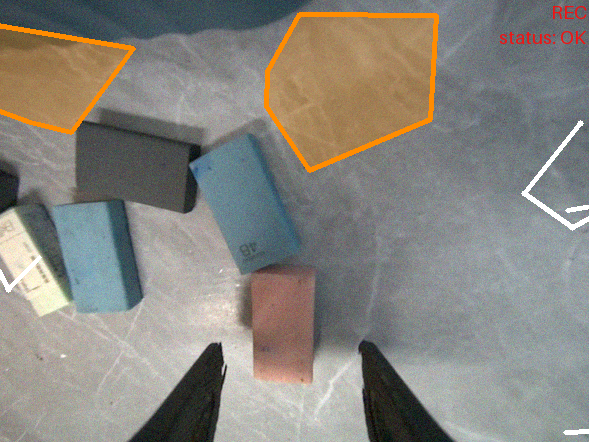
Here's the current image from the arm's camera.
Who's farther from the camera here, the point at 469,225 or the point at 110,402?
The point at 110,402
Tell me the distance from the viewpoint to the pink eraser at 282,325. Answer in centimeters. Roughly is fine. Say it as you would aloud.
Ten centimetres
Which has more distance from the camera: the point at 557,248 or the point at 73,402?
The point at 73,402
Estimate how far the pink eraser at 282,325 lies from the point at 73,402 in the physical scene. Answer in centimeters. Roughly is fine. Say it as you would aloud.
Twelve centimetres
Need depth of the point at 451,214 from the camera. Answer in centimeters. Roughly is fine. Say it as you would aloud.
Nine centimetres
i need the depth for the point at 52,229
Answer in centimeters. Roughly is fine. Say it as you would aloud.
Eleven centimetres
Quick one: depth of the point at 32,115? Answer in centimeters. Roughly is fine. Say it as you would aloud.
Ten centimetres
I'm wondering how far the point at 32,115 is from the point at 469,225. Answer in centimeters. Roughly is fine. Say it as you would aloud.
Eighteen centimetres
